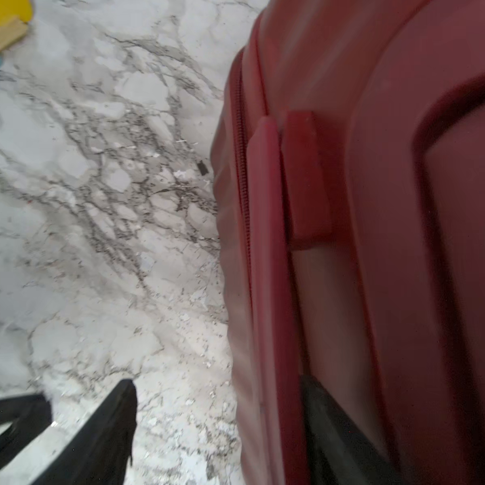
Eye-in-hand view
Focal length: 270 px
The end-effector-frame vertical offset from the gripper line to the suitcase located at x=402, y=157 comes out to 0.074 meters up.
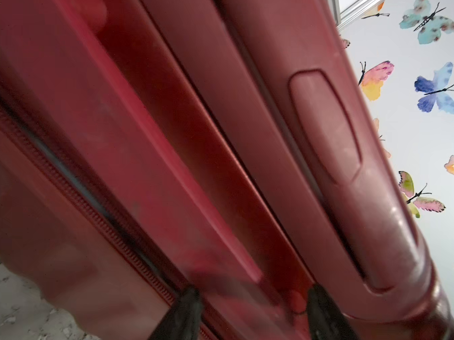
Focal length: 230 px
The end-effector-frame vertical offset from the gripper line to the suitcase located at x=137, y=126 comes out to 0.069 meters up.
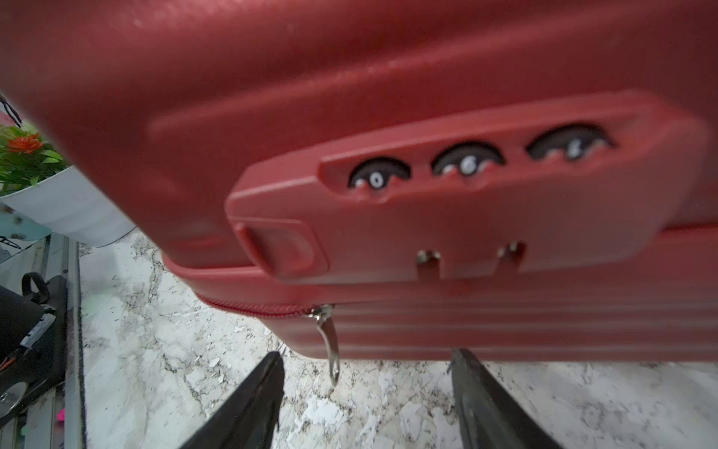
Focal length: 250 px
The end-effector-frame vertical offset from the gripper line to the suitcase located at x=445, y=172 comes out to 0.072 meters up.
